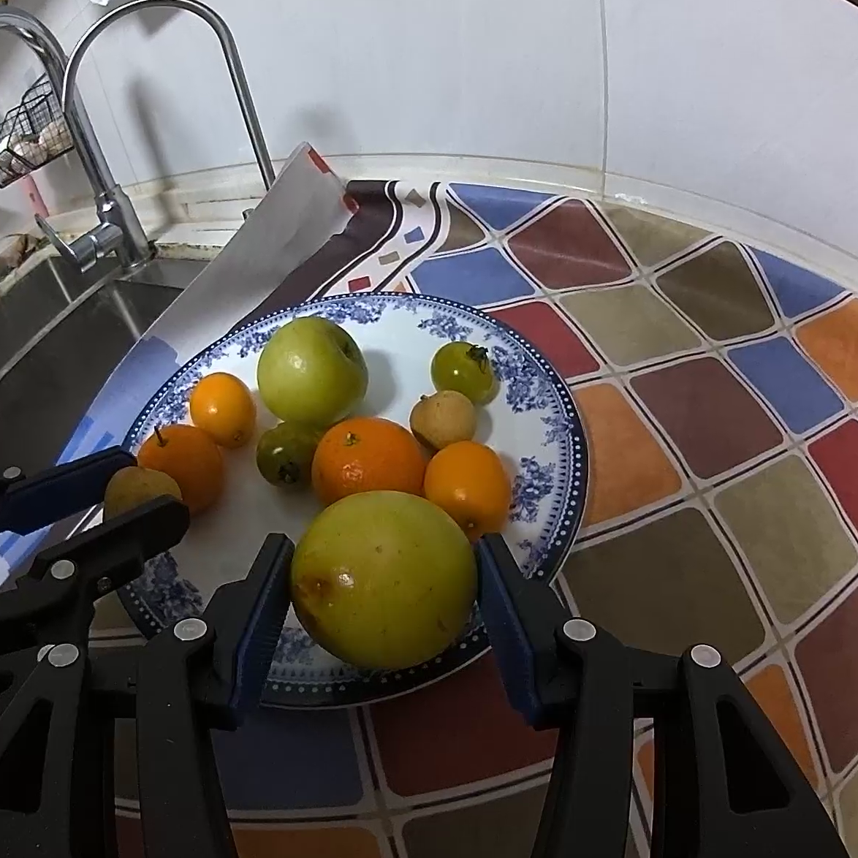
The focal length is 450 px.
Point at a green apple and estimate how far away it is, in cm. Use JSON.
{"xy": [311, 370], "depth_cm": 18.1}
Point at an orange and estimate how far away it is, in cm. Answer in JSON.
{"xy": [465, 478], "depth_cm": 15.0}
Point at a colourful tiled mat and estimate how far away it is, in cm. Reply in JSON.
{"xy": [742, 430], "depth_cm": 16.9}
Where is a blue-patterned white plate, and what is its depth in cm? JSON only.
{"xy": [552, 400], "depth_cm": 18.6}
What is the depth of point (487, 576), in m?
0.103
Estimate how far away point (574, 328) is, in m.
0.234
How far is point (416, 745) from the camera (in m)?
0.116
